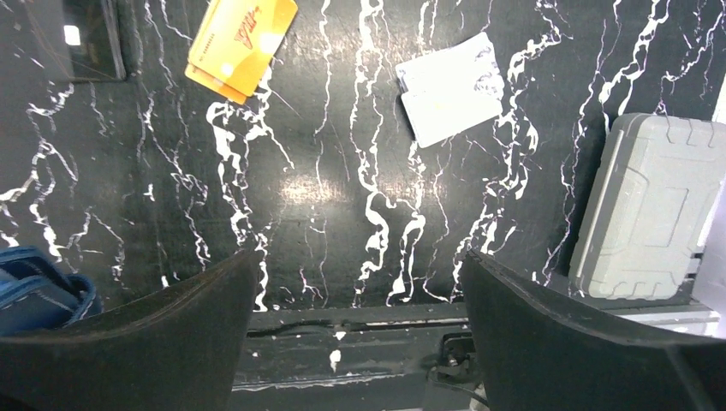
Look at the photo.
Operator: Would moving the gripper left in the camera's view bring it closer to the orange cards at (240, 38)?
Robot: yes
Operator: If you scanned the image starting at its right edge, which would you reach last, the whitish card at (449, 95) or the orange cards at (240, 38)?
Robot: the orange cards
